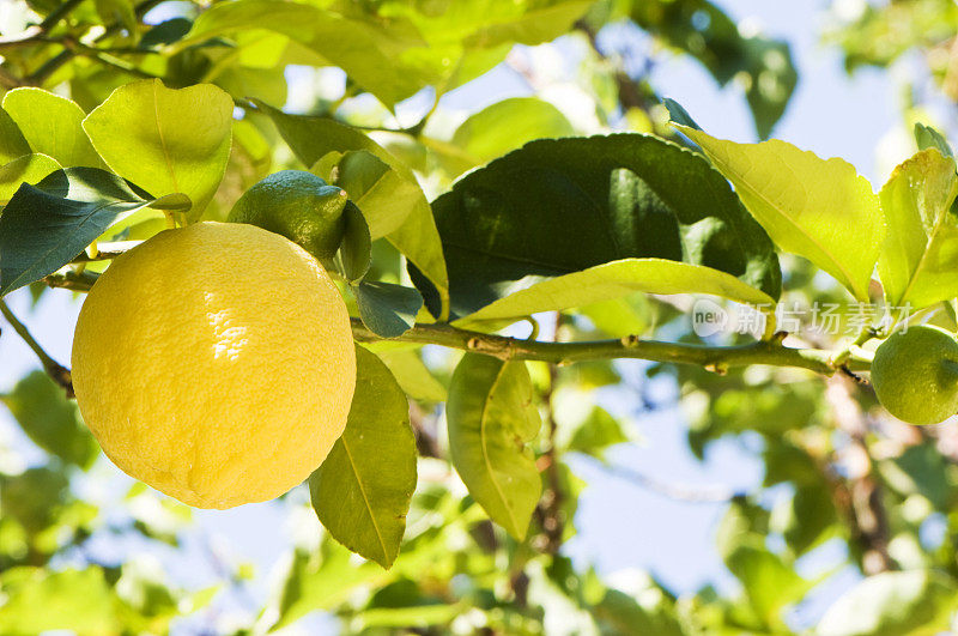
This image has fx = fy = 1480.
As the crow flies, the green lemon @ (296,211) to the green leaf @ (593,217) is 4 in.
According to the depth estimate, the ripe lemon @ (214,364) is 13 in from the camera.
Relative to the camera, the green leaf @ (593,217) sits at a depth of 17 in.
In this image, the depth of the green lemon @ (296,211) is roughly 14 in.
